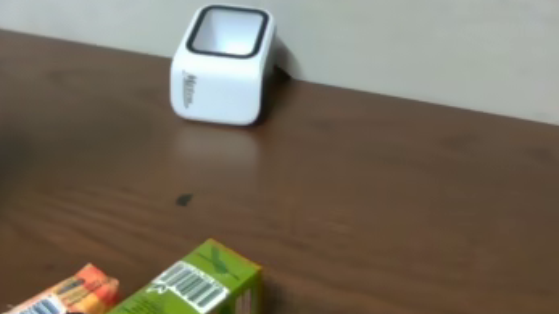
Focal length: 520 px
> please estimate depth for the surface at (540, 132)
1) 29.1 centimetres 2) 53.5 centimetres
2
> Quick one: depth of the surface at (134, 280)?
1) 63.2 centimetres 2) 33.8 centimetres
2
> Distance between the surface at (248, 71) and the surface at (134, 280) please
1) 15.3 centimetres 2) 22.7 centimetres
2
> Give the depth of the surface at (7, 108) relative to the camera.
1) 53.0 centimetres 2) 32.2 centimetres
1
